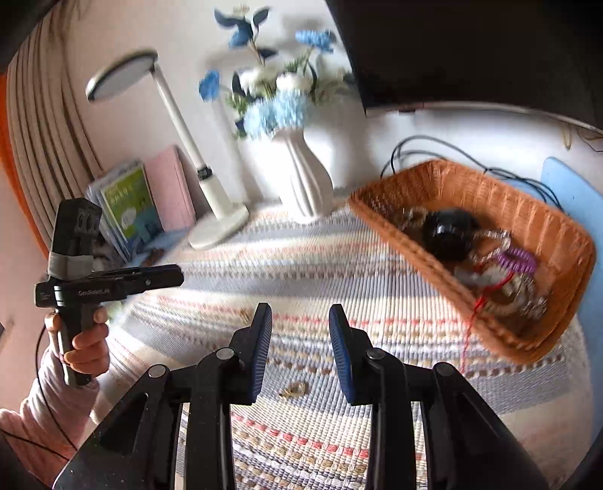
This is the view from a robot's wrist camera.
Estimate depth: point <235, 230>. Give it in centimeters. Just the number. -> 48.1
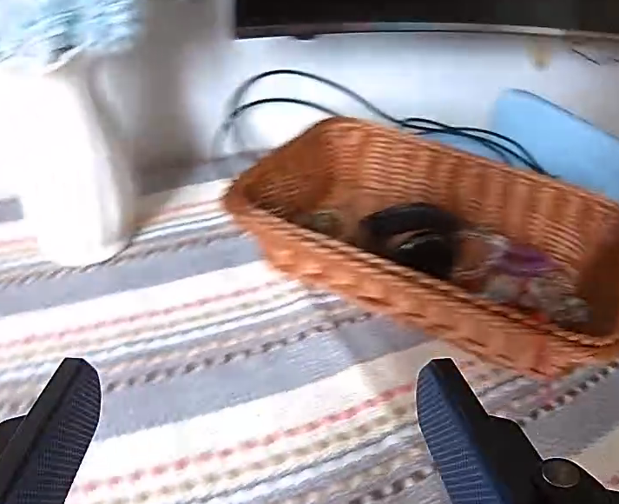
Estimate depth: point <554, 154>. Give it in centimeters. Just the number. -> 56.7
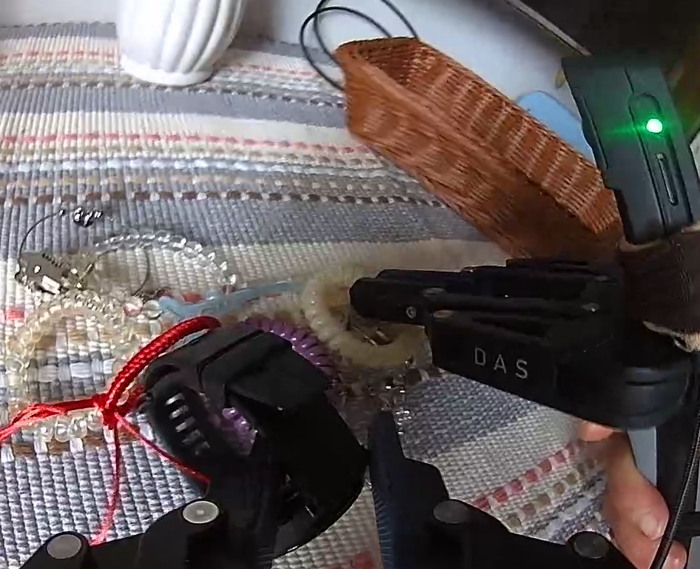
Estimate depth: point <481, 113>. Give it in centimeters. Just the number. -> 42.1
